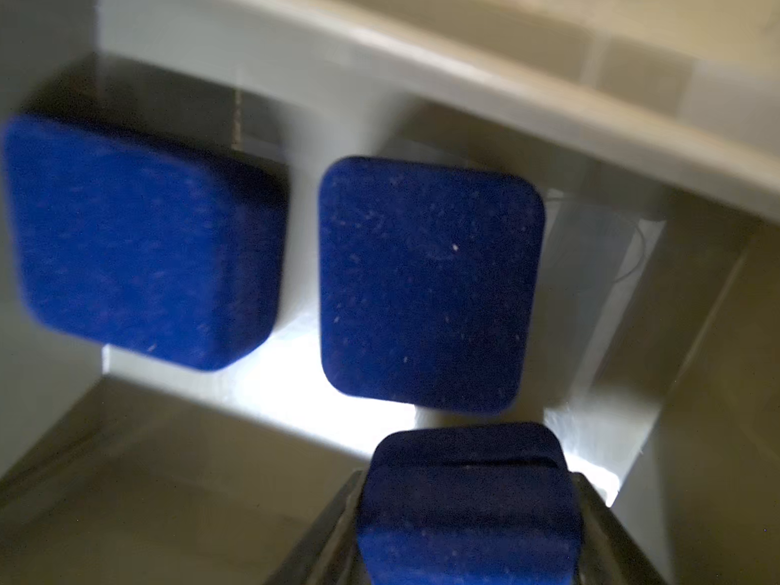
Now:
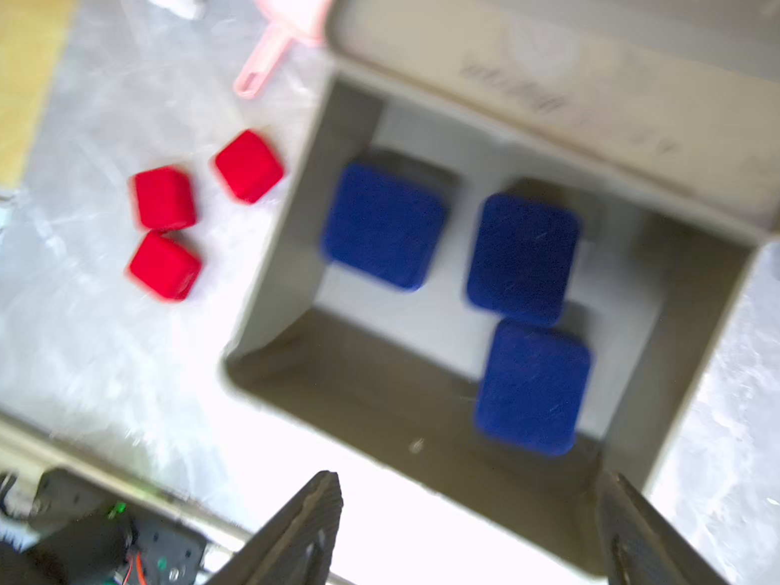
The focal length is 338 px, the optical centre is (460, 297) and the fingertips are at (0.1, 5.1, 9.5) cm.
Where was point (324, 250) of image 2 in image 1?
[35, 309]
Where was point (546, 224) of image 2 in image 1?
[468, 216]
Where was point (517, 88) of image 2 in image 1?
out of view
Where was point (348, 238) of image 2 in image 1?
[67, 282]
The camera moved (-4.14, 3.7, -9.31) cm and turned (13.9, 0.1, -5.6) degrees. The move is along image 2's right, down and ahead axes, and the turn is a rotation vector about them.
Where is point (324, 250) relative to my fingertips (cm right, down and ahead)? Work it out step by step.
In image 1: (35, 309)
Lens distortion: small
Corrected for the turn = (35, 309) rotated by (-13.9, -0.1, 5.6) degrees = (20, 350)
Shift in x = 20 − 324 = -304 px
Pixels from centre = 20 − 460 = -440 px
Depth = (focal length × move right − pixels from centre × move ahead) ÷ shift = (338 × (-4.14) − (-440) × (-9.31)) ÷ (-304) = (-1399.32 − 4096.4) ÷ (-304) = -5495.72 ÷ (-304) = 18.1 cm
Right of the camera = (x − centre x) × depth ÷ focal length = (324 − 460) × 18.1 ÷ 338 = -7.3 cm
Down from the camera = (y − centre y) × depth ÷ focal length = (250 − 297) × 18.1 ÷ 338 = -2.5 cm
From the fingertips = (right, down, depth) − fingertips = (-7.3, -2.5, 18.1) − (0.1, 5.1, 9.5) = (-7.4, -7.6, 8.6) cm
If I closed now, would that point be between the fingertips? no
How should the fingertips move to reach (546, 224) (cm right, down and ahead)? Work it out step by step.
In image 1: (468, 216)
Lens distortion: small
Corrected for the turn = (468, 216) rotated by (-13.9, -0.1, 5.6) degrees = (471, 300)
Shift in y = 300 − 224 = 76 px
Pixels from centre = 300 − 297 = 3 px
Depth = (focal length × move down − pixels from centre × move ahead) ÷ shift = (338 × 3.7 − 3 × (-9.31)) ÷ 76 = (1250.6 − (-27.93)) ÷ 76 = 1278.53 ÷ 76 = 16.8 cm
Right of the camera ≈ 4.3 cm
Down from the camera ≈ -3.4 cm
From the fingertips = (right, down, depth) − fingertips = (4.3, -3.4, 16.8) − (0.1, 5.1, 9.5) = (4.2, -8.5, 7.3) cm
If I closed now, would that point be between the fingertips? no
